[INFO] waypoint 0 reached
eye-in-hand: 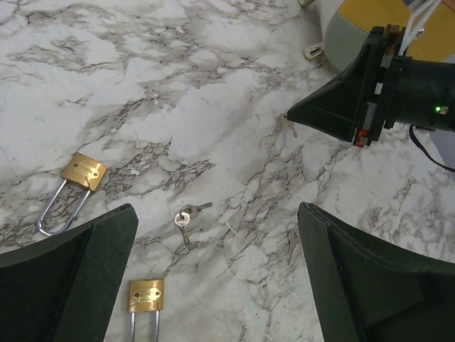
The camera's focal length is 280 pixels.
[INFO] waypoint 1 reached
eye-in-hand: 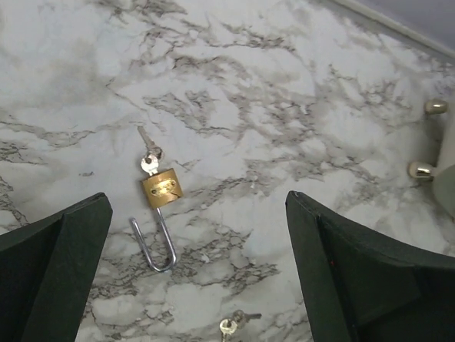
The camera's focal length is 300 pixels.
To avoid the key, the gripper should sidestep left.
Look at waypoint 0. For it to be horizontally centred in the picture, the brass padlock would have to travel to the right.
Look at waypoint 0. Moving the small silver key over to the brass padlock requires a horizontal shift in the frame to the left.
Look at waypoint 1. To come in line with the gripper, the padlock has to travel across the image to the right.
